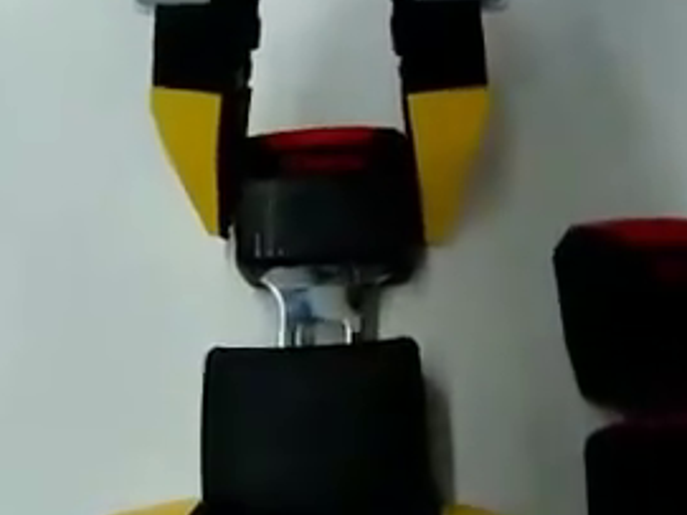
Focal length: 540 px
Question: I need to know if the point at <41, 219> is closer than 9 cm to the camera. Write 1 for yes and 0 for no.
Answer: 0

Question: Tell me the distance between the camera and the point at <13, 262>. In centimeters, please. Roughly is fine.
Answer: 18

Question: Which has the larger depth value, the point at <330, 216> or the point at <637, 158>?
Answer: point at <637, 158>

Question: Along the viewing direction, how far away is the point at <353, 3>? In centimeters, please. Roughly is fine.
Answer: 22

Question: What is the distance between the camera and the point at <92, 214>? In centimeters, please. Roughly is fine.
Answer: 18

